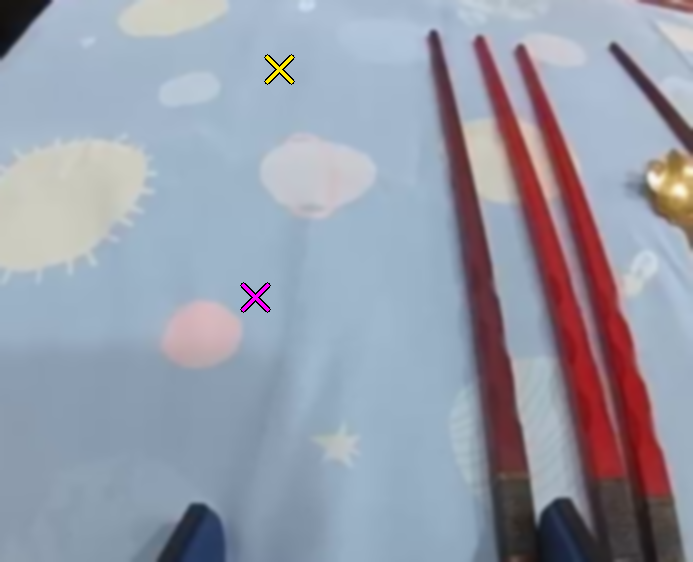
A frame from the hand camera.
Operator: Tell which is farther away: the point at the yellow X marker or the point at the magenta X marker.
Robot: the point at the yellow X marker
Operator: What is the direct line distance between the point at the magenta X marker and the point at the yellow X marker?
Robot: ~115 mm
